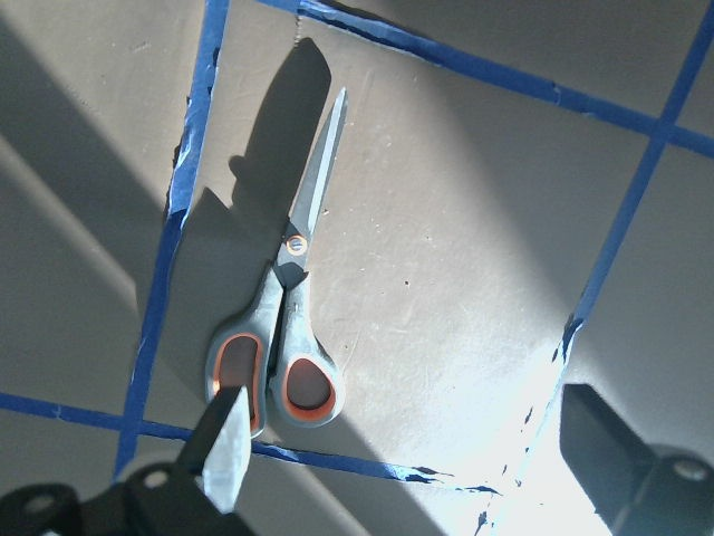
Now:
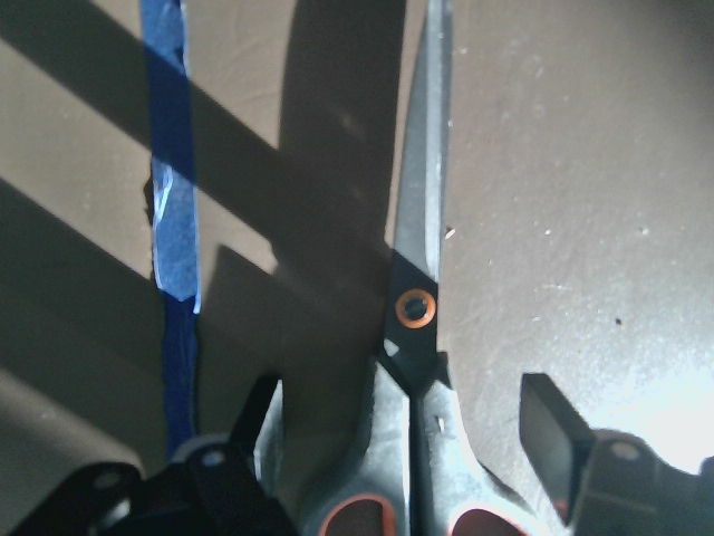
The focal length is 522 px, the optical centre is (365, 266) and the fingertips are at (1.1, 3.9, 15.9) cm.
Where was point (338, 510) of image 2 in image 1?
[233, 338]
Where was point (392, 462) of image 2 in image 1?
[266, 320]
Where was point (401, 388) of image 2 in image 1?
[280, 284]
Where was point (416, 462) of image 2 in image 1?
[280, 325]
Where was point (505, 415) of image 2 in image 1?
[335, 317]
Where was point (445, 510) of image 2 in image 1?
[289, 354]
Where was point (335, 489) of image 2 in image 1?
[234, 326]
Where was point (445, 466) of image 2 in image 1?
[294, 330]
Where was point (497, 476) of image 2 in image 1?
[322, 346]
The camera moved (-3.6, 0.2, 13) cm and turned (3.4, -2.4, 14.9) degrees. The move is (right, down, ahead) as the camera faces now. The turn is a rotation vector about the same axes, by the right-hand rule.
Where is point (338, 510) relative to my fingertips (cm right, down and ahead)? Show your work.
Same point in image 1: (233, 338)
Lens distortion: small
Without the rotation = (233, 338) rotated by (-3.4, 2.4, -14.9) degrees = (281, 398)
Disparity in y = 398 - 510 = -112 px
Pixels from centre = 398 - 266 = 132 px
Depth = (focal length * move down - pixels from centre * move ahead) / disparity = (522 * 0.2 - 132 * 13) / (-112) = (104.4 - 1716) / (-112) = -1611.6 / (-112) = 14.4 cm
Right of the camera = (x - centre x) * depth / focal length = (338 - 365) * 14.4 / 522 = -0.7 cm
Down from the camera = (y - centre y) * depth / focal length = (510 - 266) * 14.4 / 522 = 6.7 cm
From the fingertips = (right, down, depth) - fingertips = (-0.7, 6.7, 14.4) - (1.1, 3.9, 15.9) = (-1.8, 2.8, -1.5) cm
Between the fingers? no
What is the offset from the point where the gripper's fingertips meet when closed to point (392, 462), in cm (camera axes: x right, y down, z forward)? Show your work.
Same point in image 1: (266, 320)
Lens distortion: small
Without the rotation = (266, 320) rotated by (-3.4, 2.4, -14.9) degrees = (309, 372)
Disparity in y = 372 - 462 = -90 px
Pixels from centre = 372 - 266 = 106 px
Depth = (focal length * move down - pixels from centre * move ahead) / disparity = (522 * 0.2 - 106 * 13) / (-90) = (104.4 - 1378) / (-90) = -1273.6 / (-90) = 14.2 cm
Right of the camera = (x - centre x) * depth / focal length = (392 - 365) * 14.2 / 522 = 0.7 cm
Down from the camera = (y - centre y) * depth / focal length = (462 - 266) * 14.2 / 522 = 5.3 cm
From the fingertips = (right, down, depth) - fingertips = (0.7, 5.3, 14.2) - (1.1, 3.9, 15.9) = (-0.4, 1.4, -1.7) cm
Between the fingers? maybe
